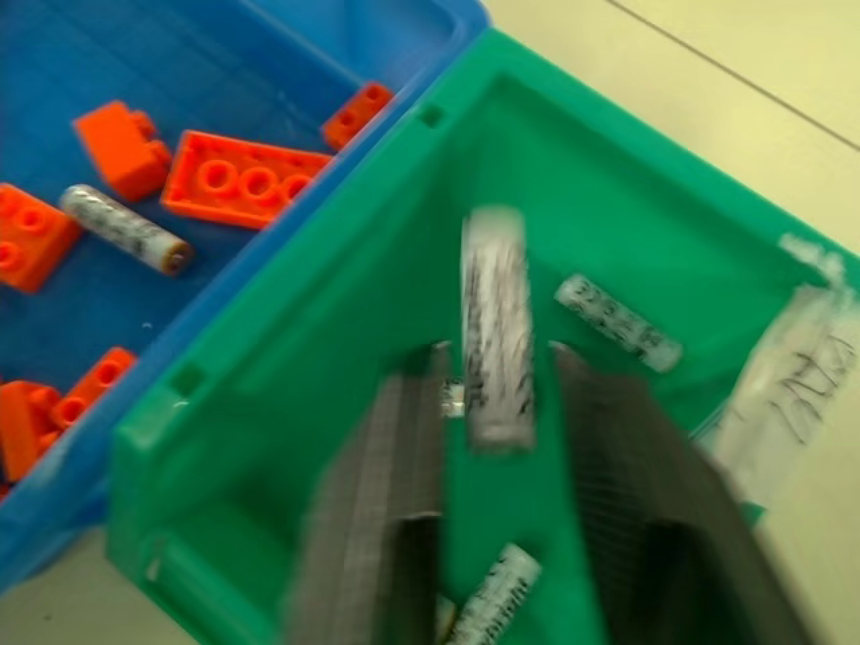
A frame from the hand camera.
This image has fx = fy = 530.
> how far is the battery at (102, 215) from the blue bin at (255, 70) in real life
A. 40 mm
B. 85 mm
B
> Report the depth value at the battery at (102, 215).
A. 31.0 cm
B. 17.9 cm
B
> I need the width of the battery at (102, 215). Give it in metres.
0.013 m.
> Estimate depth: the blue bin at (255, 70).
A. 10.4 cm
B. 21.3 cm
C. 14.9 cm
B
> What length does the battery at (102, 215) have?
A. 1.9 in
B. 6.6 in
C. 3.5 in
A
